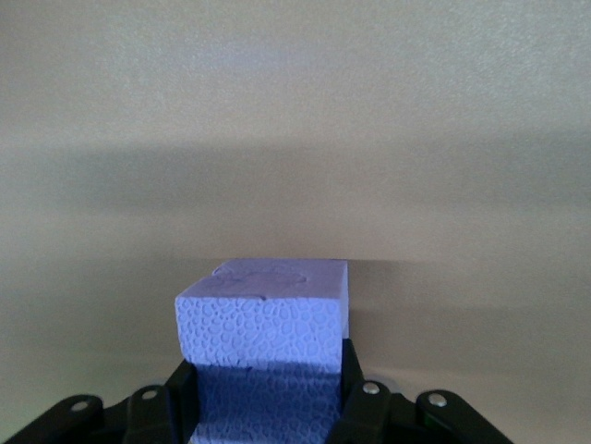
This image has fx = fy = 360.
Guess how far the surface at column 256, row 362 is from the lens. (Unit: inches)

Somewhere near 5.1 in.

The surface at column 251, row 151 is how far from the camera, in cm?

Somewhere near 16.3 cm.

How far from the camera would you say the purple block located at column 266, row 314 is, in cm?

The depth is 12.4 cm.

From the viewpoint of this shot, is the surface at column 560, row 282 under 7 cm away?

No

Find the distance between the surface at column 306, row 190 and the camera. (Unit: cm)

About 16.5 cm from the camera.

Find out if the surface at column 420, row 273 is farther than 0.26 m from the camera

No

